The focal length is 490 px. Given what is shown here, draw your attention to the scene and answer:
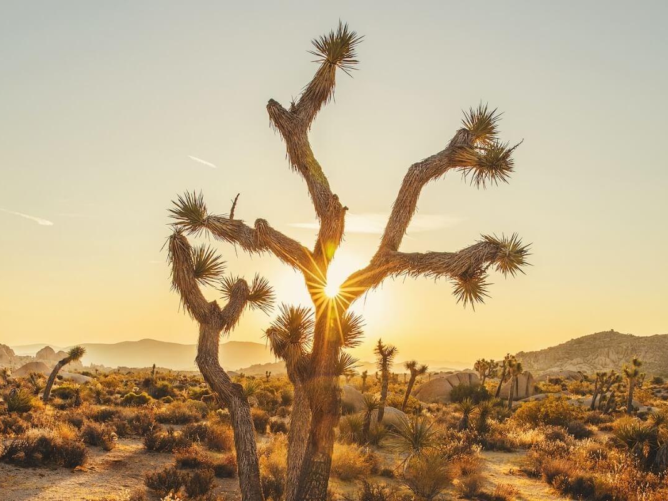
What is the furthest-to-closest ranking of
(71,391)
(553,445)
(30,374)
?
(30,374), (71,391), (553,445)

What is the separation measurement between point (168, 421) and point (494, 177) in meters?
16.0

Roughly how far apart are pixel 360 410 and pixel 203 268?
1630cm

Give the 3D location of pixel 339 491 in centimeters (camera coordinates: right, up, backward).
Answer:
(12, -563, -1131)

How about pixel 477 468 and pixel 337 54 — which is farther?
pixel 477 468

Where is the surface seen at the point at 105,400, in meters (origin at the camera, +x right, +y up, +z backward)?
(-11.39, -7.47, -24.15)

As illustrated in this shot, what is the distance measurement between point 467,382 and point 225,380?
29.8 m

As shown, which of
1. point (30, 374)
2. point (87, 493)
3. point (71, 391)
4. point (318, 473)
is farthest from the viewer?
point (30, 374)

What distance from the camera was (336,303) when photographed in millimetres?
8711

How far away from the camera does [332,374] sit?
842 cm

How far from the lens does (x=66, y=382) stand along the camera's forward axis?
29.7 metres

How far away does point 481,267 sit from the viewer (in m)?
8.12

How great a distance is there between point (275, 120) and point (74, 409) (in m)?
16.5

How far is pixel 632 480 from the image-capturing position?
11.6 meters

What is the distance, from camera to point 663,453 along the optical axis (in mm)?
12720

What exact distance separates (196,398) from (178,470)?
1549 cm

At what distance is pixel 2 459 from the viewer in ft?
37.1

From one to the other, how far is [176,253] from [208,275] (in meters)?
0.94

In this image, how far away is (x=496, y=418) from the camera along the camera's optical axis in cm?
2327

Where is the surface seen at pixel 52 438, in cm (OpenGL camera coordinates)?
(-718, -479, -1238)

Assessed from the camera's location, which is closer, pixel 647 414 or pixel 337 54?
pixel 337 54

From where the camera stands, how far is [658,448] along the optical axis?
13.2 m
